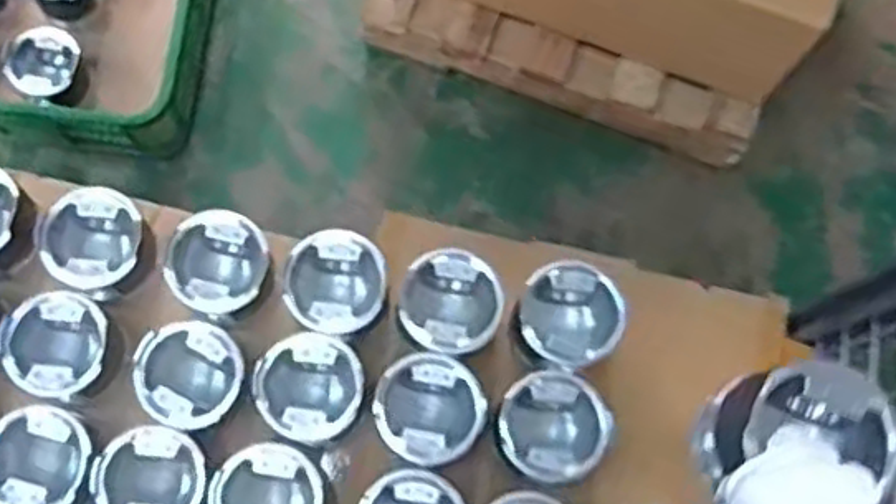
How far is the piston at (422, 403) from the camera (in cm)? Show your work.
Opposite edges: (370, 407), (488, 407)
Physical span ≈ 11.0 cm
Span in pixels = 488 - 370 = 118 px
Focal length ≈ 950 px
Distance from the camera = focal length × physical span / span in pixels = 950 × 11.0 / 118 = 88.6 cm
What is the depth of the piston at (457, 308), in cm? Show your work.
Opposite edges: (396, 300), (506, 300)
Physical span ≈ 10.6 cm
Span in pixels = 506 - 396 = 110 px
Distance from the camera = focal length × physical span / span in pixels = 950 × 10.6 / 110 = 91.5 cm
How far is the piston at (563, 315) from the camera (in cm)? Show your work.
Opposite edges: (514, 314), (628, 313)
Physical span ≈ 10.9 cm
Span in pixels = √((628 - 514)² + (314 - 313)²) = 114 px
Distance from the camera = focal length × physical span / span in pixels = 950 × 10.9 / 114 = 90.8 cm
